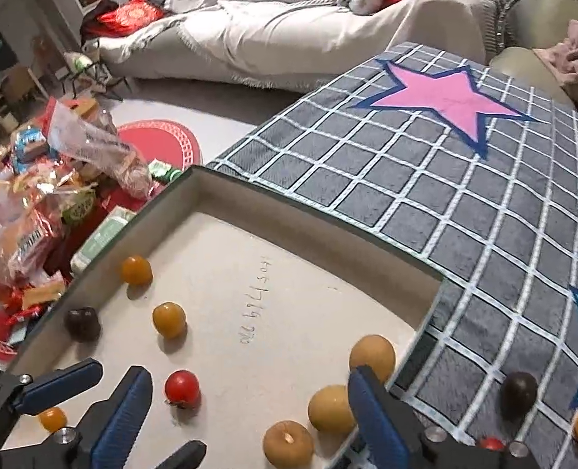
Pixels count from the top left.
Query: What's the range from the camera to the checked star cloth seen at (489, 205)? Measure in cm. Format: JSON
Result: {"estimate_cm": 22.4}
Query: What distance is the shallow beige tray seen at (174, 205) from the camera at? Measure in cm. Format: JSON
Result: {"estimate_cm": 25.1}
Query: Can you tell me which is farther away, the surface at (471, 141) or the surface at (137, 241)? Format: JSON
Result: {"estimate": "surface at (471, 141)"}
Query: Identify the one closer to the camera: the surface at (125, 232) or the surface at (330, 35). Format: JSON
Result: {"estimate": "surface at (125, 232)"}
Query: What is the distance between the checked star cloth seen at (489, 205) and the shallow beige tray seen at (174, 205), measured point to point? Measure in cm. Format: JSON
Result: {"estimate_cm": 25.9}
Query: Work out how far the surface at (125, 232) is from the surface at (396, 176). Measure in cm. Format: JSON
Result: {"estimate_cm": 22.3}
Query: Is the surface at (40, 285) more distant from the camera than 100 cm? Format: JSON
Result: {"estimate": false}
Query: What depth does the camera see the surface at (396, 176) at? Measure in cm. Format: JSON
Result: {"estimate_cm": 25.6}
